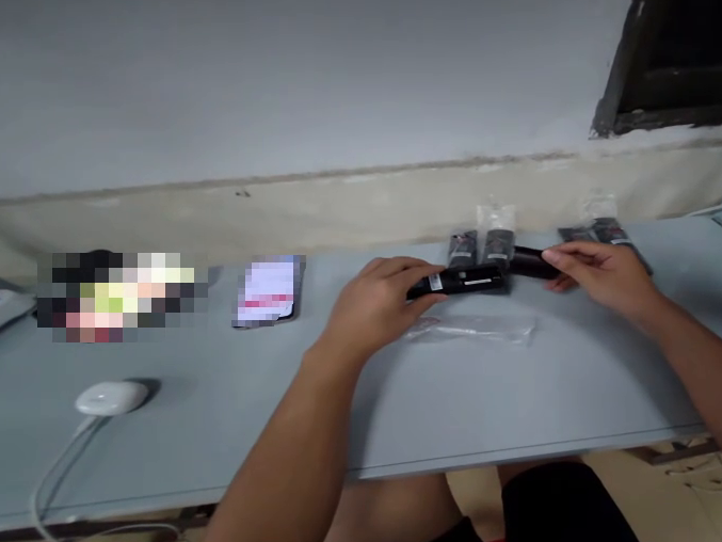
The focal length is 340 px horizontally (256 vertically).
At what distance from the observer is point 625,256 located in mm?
279

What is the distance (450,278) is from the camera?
1.245ft

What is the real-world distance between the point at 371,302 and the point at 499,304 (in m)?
0.179

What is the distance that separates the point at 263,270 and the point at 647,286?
479 millimetres

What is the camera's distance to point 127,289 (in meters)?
0.527

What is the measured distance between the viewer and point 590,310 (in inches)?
14.01

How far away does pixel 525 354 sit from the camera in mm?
335

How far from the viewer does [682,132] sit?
0.399m

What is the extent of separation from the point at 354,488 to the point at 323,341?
0.644 ft

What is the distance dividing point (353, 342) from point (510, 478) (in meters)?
0.387

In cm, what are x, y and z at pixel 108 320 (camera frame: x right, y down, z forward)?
(-28.2, 8.2, 51.0)

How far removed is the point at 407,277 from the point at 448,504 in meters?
0.347

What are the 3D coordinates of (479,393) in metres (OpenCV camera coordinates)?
(0.115, 0.164, 0.316)

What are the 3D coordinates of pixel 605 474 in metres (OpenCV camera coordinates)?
(0.637, 0.730, 0.715)

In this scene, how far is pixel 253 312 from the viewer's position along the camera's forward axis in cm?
49.2

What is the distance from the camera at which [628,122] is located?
1.339 ft

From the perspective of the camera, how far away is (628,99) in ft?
1.374

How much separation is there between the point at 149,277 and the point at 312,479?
1.321 ft
